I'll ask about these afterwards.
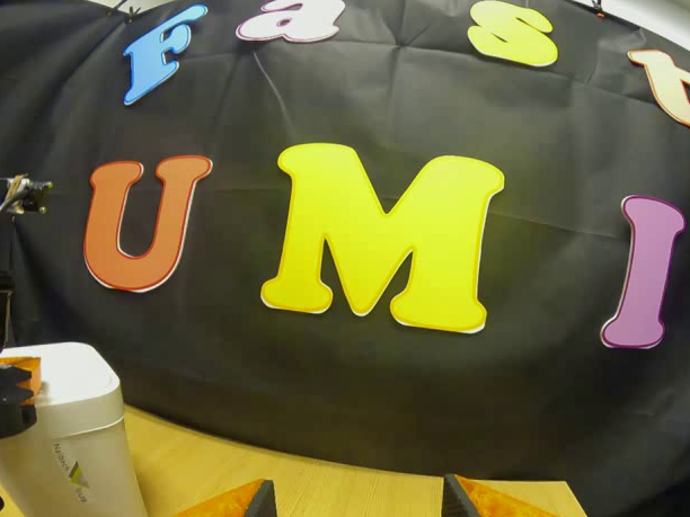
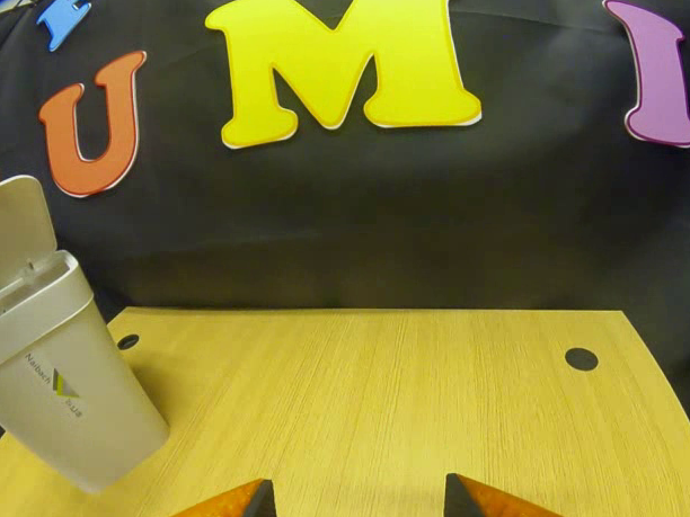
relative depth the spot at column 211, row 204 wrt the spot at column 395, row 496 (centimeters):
27.6
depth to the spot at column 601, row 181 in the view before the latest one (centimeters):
49.5
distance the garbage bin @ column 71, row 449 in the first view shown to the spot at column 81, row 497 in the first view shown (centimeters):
8.2
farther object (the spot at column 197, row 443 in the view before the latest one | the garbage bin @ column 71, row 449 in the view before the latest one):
spot at column 197, row 443 in the view before the latest one
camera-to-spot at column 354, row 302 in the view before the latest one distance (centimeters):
56.4
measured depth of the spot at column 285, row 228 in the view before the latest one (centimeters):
59.9
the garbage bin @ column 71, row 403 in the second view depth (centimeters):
28.5
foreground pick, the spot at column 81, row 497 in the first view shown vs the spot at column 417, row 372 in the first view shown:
spot at column 81, row 497 in the first view shown
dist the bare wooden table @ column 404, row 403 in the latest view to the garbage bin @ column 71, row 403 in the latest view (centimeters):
41.3
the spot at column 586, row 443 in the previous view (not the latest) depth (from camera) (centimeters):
48.5
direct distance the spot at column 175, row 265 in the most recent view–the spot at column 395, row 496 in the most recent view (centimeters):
58.1
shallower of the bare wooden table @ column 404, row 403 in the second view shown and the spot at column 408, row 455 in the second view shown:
spot at column 408, row 455 in the second view shown
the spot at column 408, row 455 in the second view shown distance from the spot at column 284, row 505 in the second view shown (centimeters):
15.4
